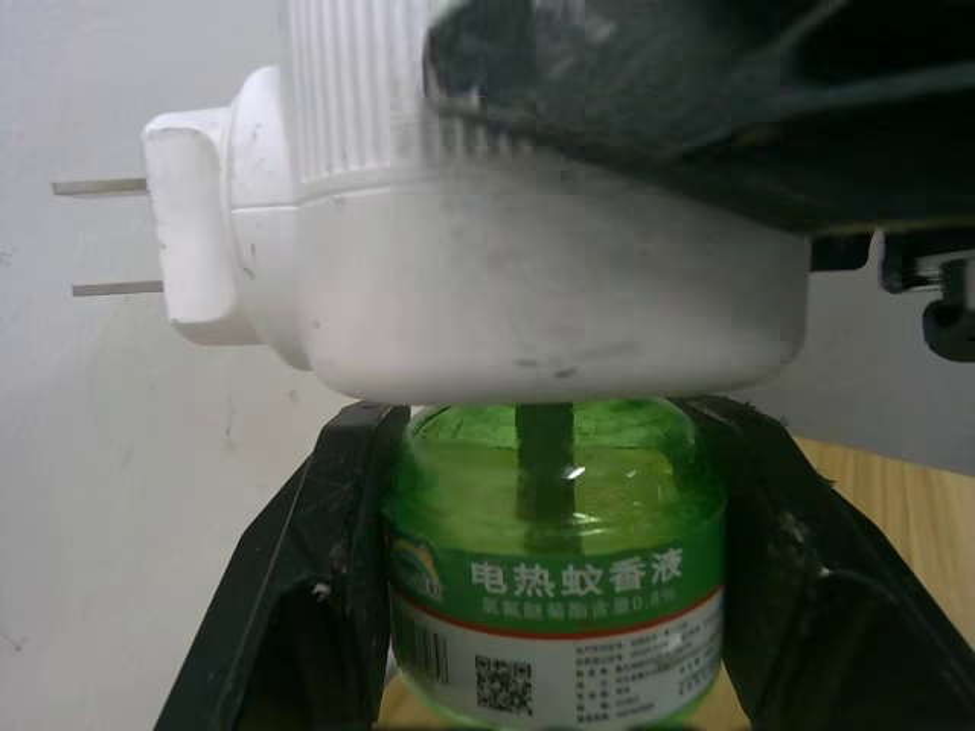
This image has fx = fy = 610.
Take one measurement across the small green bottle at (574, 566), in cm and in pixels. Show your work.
Physical size ≈ 3.7 cm
Edges: (388, 574), (724, 561)
Size in pixels = √((724 - 388)² + (574 - 561)²) = 336 px
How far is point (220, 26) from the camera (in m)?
0.17
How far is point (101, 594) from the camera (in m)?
0.17
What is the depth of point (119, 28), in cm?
14.8
